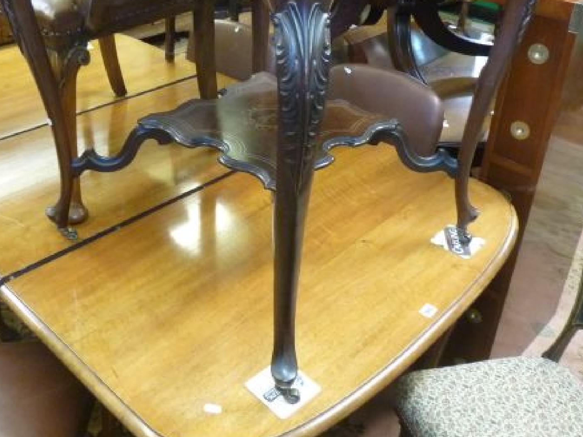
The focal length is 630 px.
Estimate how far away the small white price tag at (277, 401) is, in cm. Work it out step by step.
Endpoints: (263, 369), (303, 406)
Real size ≈ 7.1 cm
Apparent size = √((303 − 263)² + (406 − 369)²) = 54 px
Distance = focal length × real size ÷ apparent size = 630 × 7.1 ÷ 54 = 82.8 cm
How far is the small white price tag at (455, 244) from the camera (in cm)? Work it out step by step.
Endpoints: (437, 232), (478, 251)
Real size ≈ 8.0 cm
Apparent size = √((478 − 437)² + (251 − 232)²) = 45 px
Distance = focal length × real size ÷ apparent size = 630 × 8.0 ÷ 45 = 112.0 cm
